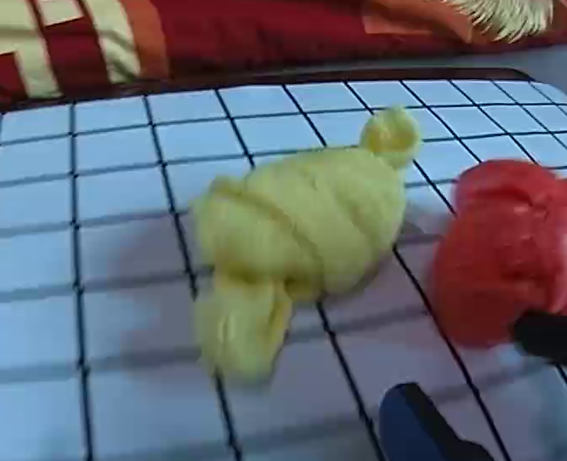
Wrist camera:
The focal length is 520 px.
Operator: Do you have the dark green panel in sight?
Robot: no
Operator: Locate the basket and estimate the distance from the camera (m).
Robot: I can't tell, because I don't see any basket.
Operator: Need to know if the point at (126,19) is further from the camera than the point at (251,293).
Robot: yes
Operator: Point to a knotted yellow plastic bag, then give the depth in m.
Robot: (299,241), 0.175 m
